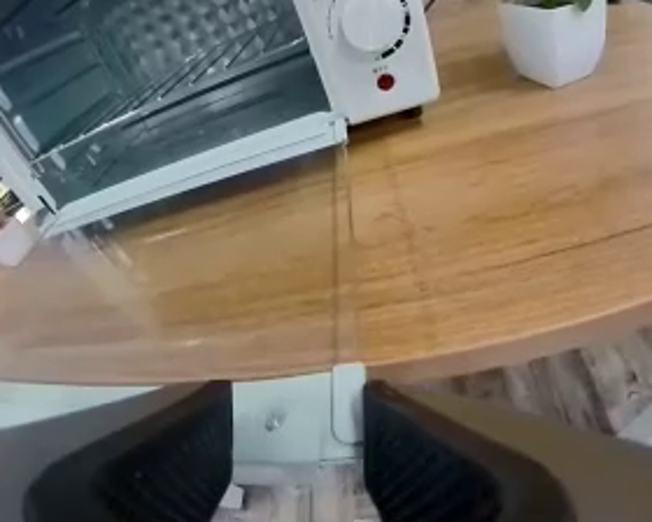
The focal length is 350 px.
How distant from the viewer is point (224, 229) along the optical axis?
24.8 centimetres

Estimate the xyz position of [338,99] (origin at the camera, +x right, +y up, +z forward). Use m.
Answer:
(0.011, 0.116, 0.237)

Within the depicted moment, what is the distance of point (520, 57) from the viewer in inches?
9.77

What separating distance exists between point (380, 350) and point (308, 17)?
201mm

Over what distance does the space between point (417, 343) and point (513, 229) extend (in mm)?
78

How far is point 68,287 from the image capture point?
26.5 cm

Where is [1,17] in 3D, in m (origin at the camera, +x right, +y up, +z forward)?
(-0.310, 0.224, 0.206)

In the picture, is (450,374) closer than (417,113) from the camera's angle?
Yes

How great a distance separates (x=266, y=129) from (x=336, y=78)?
76 millimetres

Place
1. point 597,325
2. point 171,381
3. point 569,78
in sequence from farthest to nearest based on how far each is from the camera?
point 569,78 → point 171,381 → point 597,325

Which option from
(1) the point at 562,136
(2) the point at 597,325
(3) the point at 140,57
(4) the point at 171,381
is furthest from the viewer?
(3) the point at 140,57

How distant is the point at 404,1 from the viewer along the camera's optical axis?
0.602 ft

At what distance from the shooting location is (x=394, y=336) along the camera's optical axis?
0.152 metres

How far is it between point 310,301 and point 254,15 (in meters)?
0.403

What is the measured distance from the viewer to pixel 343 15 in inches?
7.34

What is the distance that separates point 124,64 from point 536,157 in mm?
532

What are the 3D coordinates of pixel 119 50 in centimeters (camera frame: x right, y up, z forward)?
(-29.8, 30.0, 40.3)

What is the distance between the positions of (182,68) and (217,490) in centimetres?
51.0

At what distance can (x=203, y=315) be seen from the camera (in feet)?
0.640

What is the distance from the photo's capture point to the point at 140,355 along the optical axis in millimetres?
188

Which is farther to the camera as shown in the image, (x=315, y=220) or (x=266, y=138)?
(x=266, y=138)

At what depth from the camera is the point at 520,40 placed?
0.767 feet

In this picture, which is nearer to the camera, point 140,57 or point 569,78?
point 569,78
